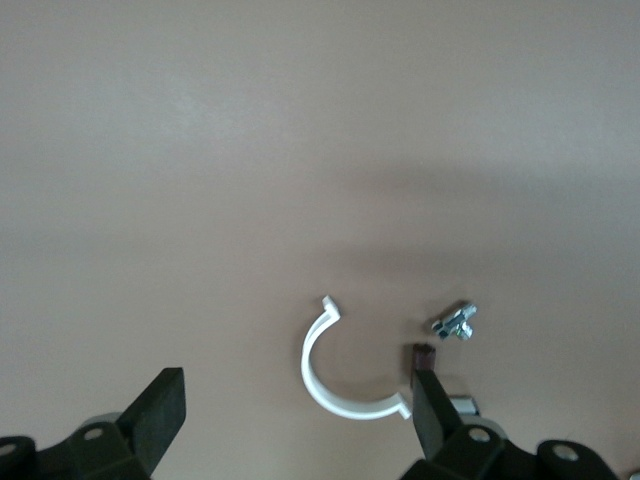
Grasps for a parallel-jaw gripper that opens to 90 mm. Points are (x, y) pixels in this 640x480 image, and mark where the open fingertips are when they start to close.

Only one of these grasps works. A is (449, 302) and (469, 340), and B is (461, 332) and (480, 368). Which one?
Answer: A

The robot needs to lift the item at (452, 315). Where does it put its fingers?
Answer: [[445, 305], [467, 341]]

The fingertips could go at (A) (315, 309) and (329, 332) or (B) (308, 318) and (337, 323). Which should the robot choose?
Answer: A

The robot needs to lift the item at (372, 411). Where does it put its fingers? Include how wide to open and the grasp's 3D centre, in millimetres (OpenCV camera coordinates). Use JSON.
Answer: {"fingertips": [[305, 391], [326, 379]], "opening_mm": 33, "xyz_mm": [-10, 192, 525]}

